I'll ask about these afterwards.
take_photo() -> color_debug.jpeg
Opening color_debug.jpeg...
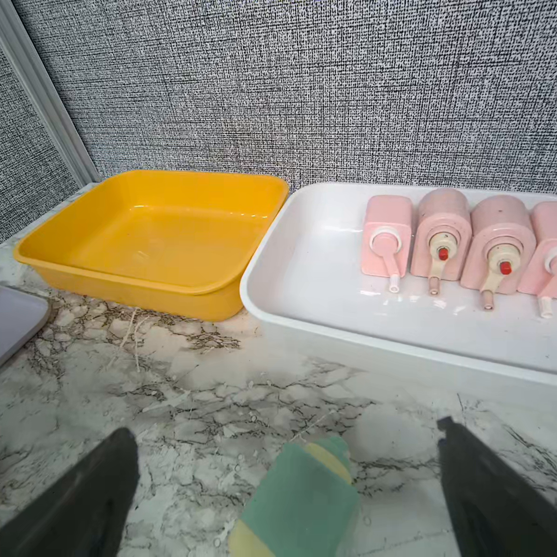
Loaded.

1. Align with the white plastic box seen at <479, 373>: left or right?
right
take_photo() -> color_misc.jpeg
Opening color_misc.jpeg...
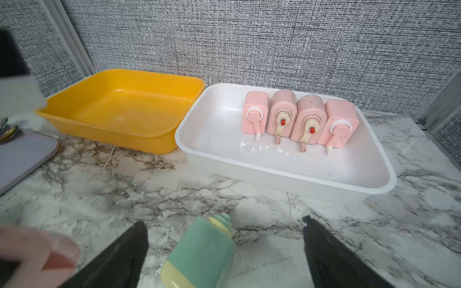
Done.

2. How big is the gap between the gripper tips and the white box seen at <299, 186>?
204 millimetres
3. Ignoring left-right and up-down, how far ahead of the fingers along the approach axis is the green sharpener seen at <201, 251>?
36 millimetres
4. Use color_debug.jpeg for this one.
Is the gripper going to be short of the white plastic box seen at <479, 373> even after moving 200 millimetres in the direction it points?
no
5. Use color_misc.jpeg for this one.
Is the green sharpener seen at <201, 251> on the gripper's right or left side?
left
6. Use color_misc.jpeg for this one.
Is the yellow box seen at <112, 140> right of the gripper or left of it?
left
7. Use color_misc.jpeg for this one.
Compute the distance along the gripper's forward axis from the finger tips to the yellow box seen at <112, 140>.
243 millimetres
